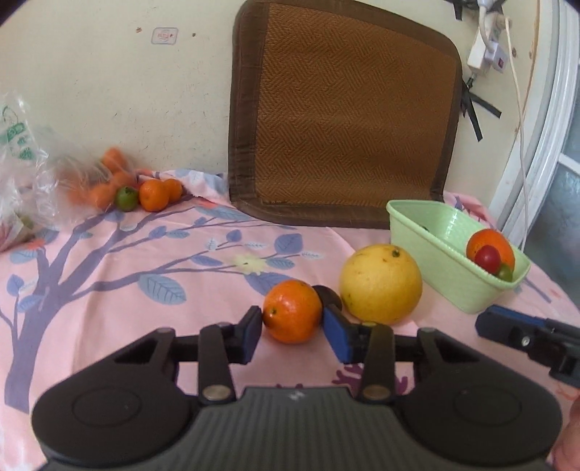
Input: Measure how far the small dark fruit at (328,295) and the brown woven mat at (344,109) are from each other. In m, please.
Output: Around 0.284 metres, point to point.
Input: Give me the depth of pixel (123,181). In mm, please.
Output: 277 millimetres, roughly.
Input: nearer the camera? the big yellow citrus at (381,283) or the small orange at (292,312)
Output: Looks like the small orange.
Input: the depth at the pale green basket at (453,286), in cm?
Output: Maybe 23.0 centimetres.
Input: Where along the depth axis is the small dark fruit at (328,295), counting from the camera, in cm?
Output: It's about 18.0 centimetres away.
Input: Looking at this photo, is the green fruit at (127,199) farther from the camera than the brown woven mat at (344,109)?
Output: no
